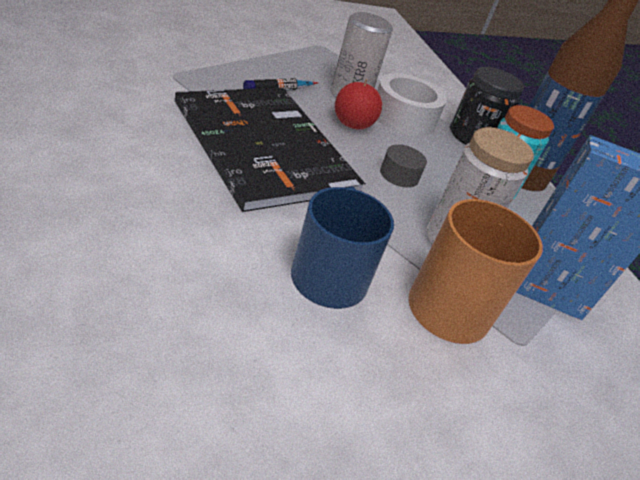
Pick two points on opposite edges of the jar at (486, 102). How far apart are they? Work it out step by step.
Real size ≈ 11.8 cm
Endpoints: (461, 141), (507, 72)
Apparent size = √((507 - 461)² + (141 - 72)²) = 83 px
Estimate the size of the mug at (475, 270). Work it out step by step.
Real size ≈ 13.9 cm
Endpoints: (442, 338), (507, 208)
Apparent size = √((507 - 442)² + (338 - 208)²) = 145 px
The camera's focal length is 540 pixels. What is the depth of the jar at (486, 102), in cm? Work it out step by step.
Depth = focal length × real size / apparent size = 540 × 11.8 / 83 = 76.8 cm
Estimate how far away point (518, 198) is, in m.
0.74
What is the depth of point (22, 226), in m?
0.51
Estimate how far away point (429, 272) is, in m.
0.51
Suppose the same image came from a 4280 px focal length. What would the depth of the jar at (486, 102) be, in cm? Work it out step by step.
Depth = focal length × real size / apparent size = 4280 × 11.8 / 83 = 608.5 cm
